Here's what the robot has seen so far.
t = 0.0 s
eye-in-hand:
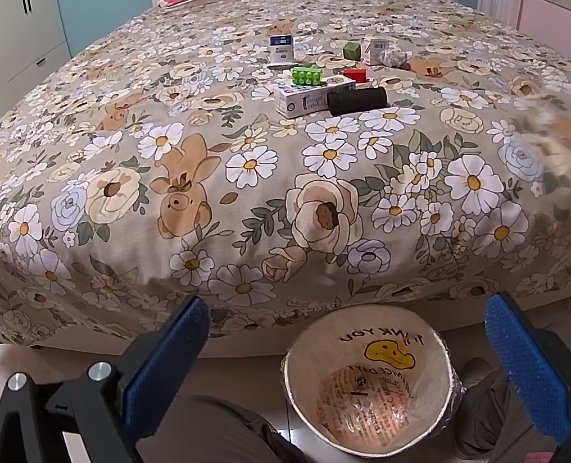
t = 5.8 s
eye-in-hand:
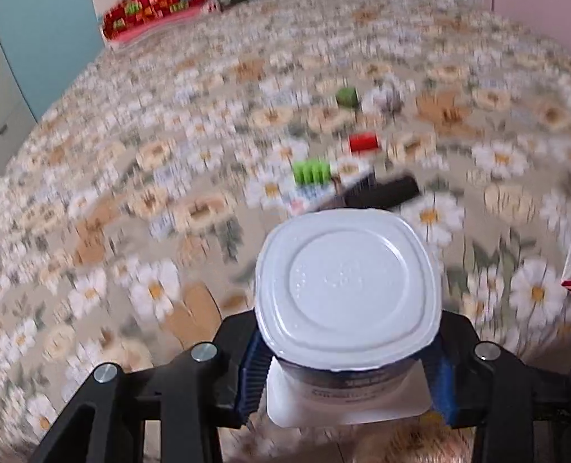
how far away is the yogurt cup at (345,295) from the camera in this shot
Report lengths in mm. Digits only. 79
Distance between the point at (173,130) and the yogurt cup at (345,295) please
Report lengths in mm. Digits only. 672
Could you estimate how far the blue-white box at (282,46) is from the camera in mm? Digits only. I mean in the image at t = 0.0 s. 600
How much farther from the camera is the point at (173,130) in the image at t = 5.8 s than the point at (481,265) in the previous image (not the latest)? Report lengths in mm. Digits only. 265
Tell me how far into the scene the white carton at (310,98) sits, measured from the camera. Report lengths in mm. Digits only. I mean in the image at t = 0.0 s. 470
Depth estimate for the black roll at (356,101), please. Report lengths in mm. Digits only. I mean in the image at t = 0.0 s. 460
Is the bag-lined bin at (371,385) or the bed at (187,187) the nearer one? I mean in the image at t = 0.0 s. bed
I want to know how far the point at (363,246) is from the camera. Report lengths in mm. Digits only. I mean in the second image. 85
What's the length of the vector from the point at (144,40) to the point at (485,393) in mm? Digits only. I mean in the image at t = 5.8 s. 1882
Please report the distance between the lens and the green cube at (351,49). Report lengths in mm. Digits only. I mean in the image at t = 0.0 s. 640
